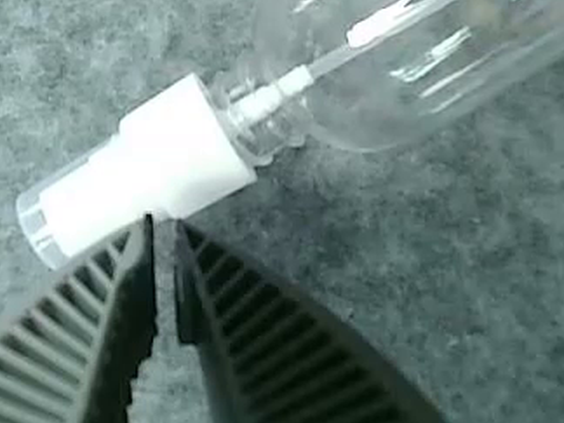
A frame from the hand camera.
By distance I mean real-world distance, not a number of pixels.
[INFO] the spot at pixel (x=188, y=401) → the spot at pixel (x=187, y=317) length: 3 centimeters
[INFO] the spot at pixel (x=187, y=317) distance from viewpoint: 12 centimeters
[INFO] the spot at pixel (x=530, y=373) depth estimate: 14 centimeters
